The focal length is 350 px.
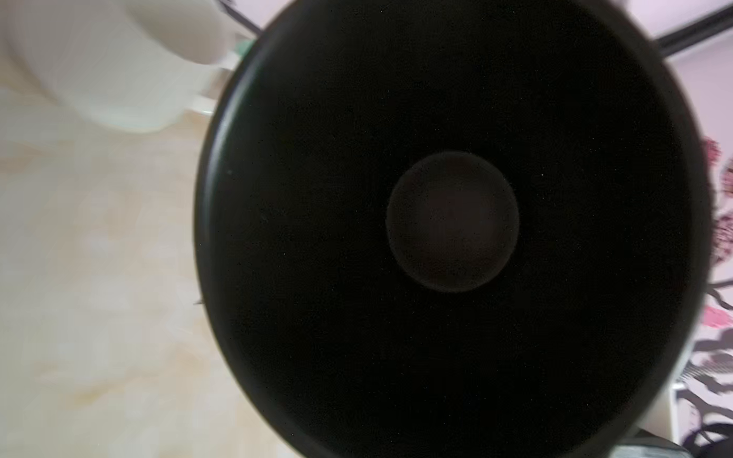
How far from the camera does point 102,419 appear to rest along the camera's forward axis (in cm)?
22.4

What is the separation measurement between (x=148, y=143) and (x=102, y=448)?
19.3 cm

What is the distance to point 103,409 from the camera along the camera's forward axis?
22.5 cm

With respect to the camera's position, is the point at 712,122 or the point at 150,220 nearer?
the point at 150,220

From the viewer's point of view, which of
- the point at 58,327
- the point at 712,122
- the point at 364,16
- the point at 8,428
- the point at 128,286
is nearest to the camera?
the point at 364,16

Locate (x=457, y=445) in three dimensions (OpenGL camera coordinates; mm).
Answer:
(18, -38, -64)

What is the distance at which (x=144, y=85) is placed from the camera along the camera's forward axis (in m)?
0.244

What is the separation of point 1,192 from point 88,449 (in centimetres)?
13.9

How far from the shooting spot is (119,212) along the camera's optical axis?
0.873 feet

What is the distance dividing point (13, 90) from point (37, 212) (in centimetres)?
7.1

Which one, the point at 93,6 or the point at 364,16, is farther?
the point at 93,6

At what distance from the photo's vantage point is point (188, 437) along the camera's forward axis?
0.834 feet

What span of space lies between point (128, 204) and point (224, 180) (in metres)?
0.242

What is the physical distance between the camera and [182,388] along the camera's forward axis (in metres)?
0.261

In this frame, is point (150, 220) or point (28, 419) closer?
point (28, 419)

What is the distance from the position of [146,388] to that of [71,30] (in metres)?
0.199

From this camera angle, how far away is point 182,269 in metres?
0.287

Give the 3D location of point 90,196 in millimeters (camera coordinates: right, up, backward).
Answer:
(-173, 19, -256)

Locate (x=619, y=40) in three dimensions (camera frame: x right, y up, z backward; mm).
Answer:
(42, 29, -54)

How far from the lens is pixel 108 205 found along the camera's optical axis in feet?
0.861

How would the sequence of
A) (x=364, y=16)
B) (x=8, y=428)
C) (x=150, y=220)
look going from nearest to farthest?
(x=364, y=16) < (x=8, y=428) < (x=150, y=220)

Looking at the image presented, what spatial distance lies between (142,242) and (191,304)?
5.2 centimetres

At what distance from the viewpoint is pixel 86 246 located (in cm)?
24.5
